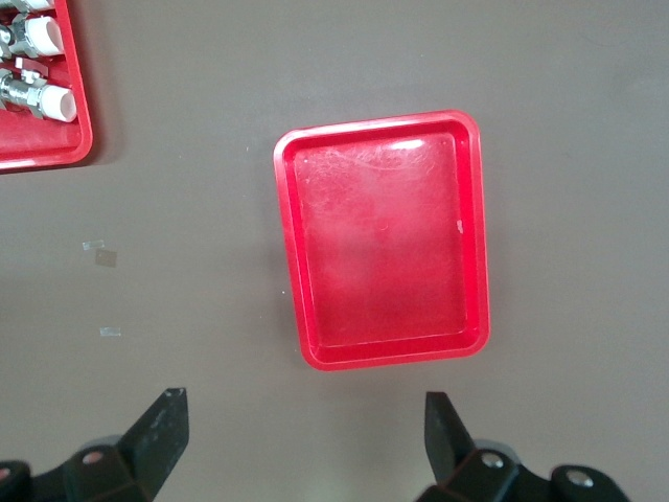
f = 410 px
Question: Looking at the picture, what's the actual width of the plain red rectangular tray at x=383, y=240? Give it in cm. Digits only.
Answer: 26.3

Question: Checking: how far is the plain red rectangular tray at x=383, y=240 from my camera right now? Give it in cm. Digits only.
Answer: 56.3

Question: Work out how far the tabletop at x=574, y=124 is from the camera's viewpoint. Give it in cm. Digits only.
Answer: 53.0

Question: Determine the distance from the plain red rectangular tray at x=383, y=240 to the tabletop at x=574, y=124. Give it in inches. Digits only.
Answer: 11.6

